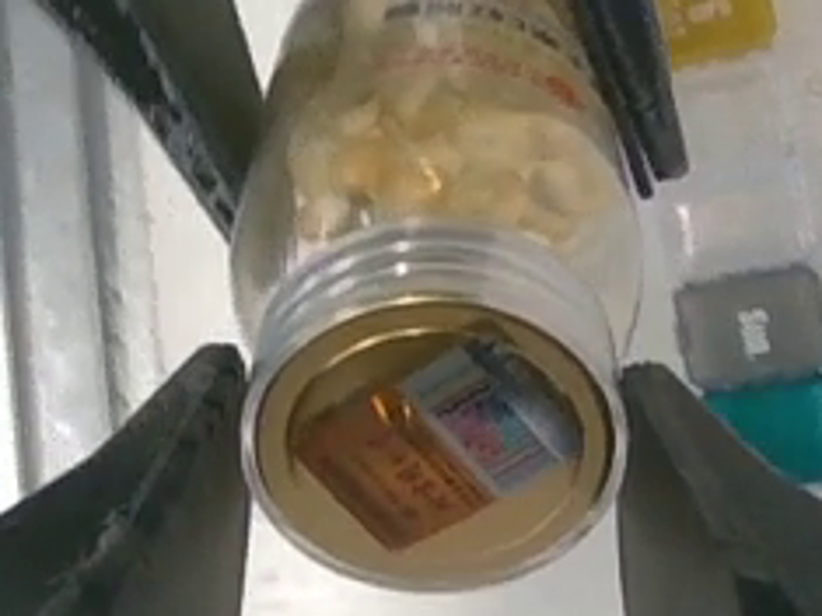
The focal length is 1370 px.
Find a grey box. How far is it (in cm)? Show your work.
Location: (746, 330)
Endpoints: (744, 276), (759, 383)
Apparent size = sqrt((759 - 744)**2 + (383 - 276)**2) = 108 px
Actual size ~ 2.8 cm
Distance from the camera = focal length * actual size / apparent size = 1370 * 2.8 / 108 = 35.5 cm
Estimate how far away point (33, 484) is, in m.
0.413
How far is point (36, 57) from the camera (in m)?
0.424
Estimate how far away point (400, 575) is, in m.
0.145
